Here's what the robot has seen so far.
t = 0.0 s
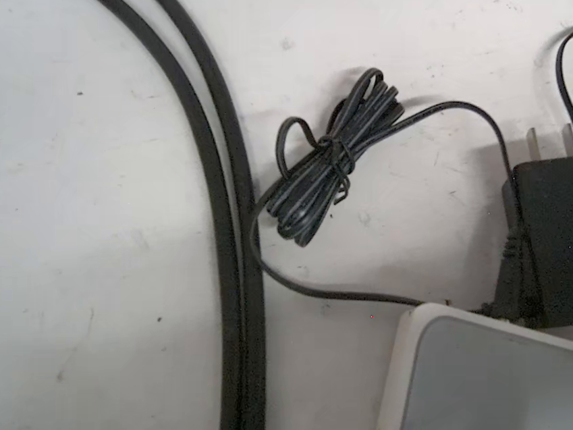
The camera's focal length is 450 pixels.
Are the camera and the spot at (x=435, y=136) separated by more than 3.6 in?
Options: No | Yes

Yes

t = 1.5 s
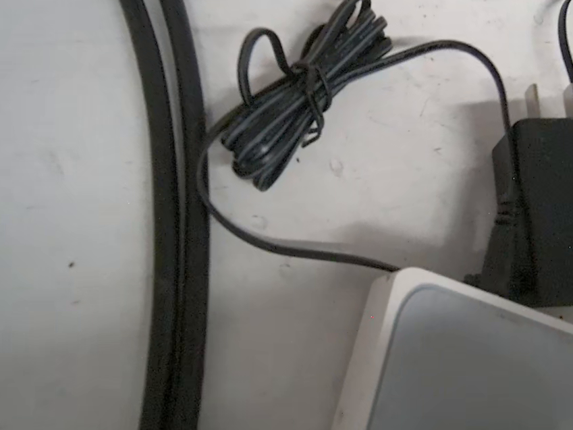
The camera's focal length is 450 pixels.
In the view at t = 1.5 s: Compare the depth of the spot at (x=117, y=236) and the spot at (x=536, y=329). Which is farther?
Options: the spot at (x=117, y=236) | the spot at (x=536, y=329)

the spot at (x=117, y=236)

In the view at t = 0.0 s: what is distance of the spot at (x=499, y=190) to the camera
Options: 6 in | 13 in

6 in

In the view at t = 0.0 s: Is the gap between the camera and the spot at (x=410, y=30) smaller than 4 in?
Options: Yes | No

No

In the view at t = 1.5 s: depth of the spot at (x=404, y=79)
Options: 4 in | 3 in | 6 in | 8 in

6 in

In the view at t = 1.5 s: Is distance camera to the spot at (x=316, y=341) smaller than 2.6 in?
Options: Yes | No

No

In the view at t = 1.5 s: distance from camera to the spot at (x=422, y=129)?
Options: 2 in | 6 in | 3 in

6 in

